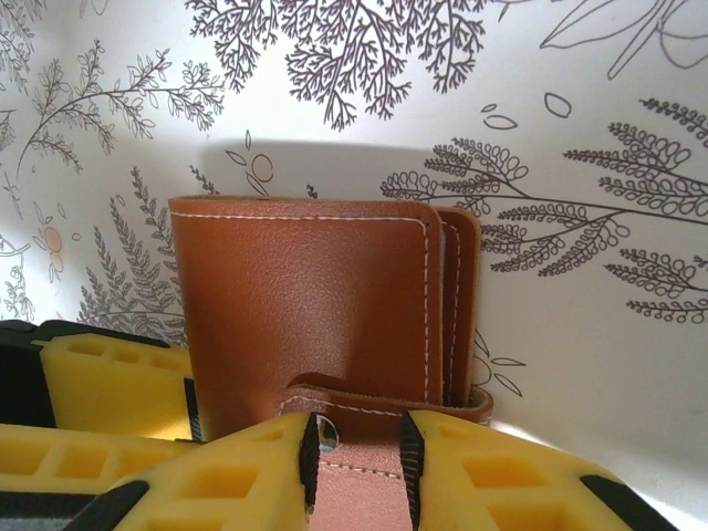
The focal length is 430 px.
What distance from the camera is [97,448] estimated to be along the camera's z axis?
92 millimetres

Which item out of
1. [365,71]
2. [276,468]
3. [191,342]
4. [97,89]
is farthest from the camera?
[97,89]

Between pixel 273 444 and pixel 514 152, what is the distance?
0.228 ft

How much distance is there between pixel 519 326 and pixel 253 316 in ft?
0.20

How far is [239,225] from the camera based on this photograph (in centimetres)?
9.5

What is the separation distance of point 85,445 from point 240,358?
3.7 centimetres

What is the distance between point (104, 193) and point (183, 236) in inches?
2.90

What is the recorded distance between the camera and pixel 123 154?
0.14 metres

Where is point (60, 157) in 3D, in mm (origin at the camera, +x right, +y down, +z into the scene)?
(-114, -41, 164)

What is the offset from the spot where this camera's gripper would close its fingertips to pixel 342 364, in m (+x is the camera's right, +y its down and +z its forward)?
(-0.004, -0.014, 0.002)

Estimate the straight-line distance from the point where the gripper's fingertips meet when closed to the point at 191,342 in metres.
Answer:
0.05

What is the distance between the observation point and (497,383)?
0.10m

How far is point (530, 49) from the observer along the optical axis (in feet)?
0.25

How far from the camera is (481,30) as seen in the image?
8.0 cm

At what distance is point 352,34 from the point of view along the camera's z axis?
9.3cm

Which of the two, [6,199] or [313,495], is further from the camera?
[6,199]

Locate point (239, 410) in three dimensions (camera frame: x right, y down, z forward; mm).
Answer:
(-31, 38, 113)

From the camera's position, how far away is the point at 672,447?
3.23 inches

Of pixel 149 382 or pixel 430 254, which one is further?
pixel 149 382

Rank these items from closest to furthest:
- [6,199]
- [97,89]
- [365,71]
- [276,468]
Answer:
[276,468] → [365,71] → [97,89] → [6,199]

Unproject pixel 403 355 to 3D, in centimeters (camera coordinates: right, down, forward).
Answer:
(1.0, 1.9, 9.0)

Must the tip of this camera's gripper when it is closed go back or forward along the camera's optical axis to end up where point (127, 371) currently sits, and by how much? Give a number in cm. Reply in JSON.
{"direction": "forward", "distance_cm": 3.5}

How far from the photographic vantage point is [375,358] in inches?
3.63

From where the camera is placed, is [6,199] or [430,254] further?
[6,199]

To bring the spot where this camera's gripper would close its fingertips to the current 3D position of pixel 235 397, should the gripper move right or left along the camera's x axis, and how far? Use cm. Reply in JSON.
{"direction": "left", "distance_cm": 3.3}

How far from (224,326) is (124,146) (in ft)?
0.26

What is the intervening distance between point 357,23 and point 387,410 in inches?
3.27
